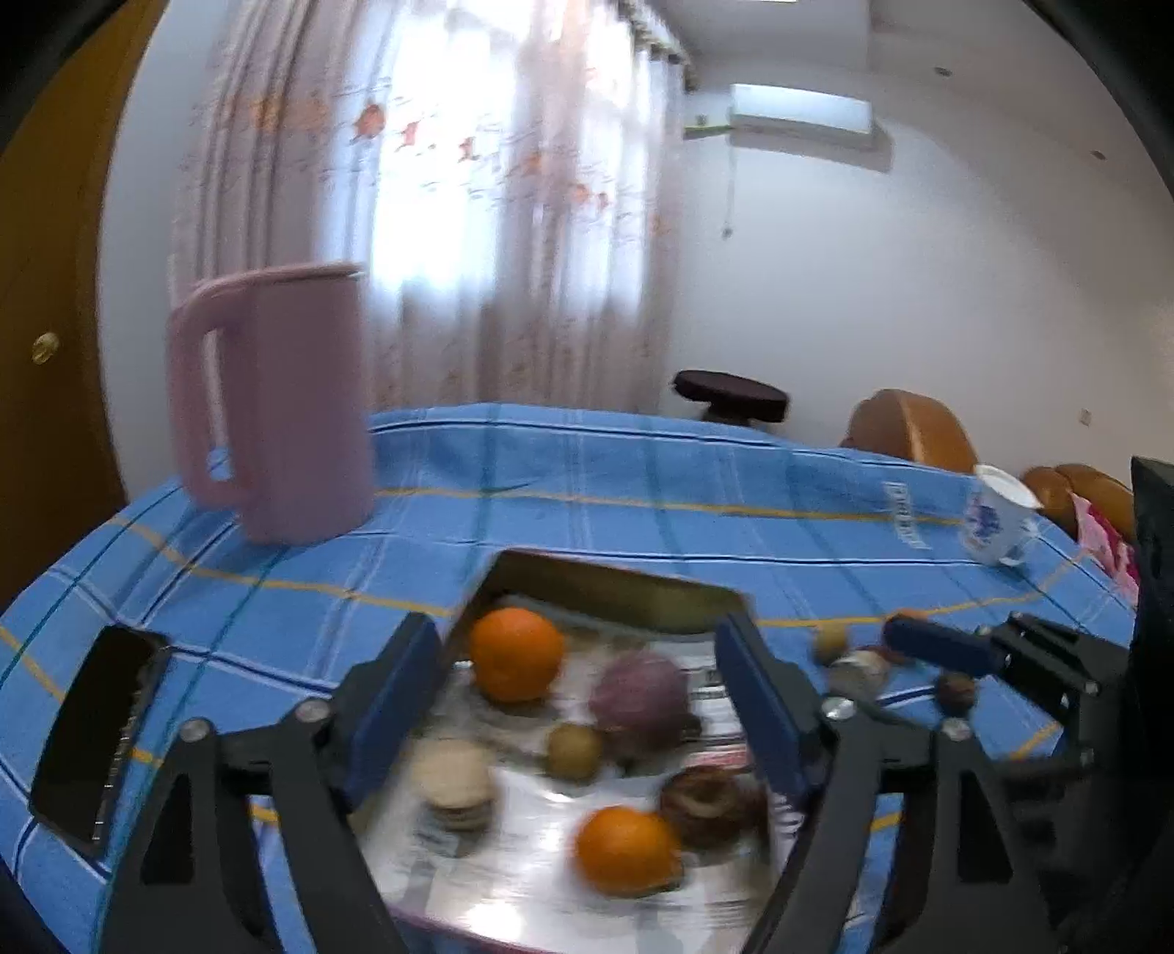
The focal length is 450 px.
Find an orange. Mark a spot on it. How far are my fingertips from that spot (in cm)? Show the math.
Where the fingertips would meet: pixel (573, 619), depth: about 13.1 cm
Orange: pixel (515, 647), depth: about 19.1 cm
Forward = object depth - fingertip depth = 19.1 - 13.1 = 6.0 cm
Right of the fingertips: about -2.6 cm
Down from the fingertips: about 3.0 cm
Total distance = sqrt(forward^2 + right^2 + down^2) = sqrt(6.0^2 + (-2.6)^2 + 3.0^2) = 7.2 cm
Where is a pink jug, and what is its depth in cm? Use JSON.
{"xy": [291, 323], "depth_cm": 24.6}
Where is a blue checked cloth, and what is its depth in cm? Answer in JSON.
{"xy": [825, 534], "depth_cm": 39.1}
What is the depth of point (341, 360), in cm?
29.0
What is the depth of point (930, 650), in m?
0.133
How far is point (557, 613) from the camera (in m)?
0.266
